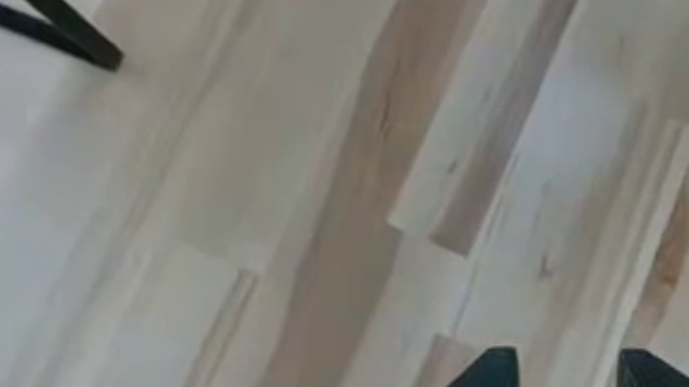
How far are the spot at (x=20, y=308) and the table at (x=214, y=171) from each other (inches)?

4.4

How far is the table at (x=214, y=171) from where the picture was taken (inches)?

16.3

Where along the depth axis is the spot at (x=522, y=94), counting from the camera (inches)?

16.0

